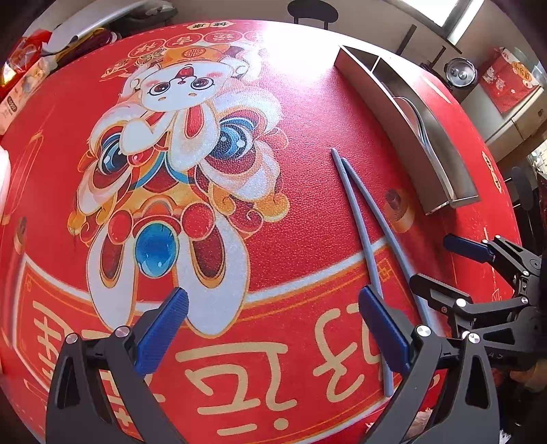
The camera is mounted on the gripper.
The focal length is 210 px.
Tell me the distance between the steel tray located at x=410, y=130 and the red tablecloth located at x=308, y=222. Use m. 0.15 m
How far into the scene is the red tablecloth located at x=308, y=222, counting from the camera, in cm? 15 cm
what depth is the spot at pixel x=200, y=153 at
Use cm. 16 cm
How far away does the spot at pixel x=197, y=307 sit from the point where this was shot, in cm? 12 cm
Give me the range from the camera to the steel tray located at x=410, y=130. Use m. 0.16 m
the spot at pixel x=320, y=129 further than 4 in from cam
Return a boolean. true
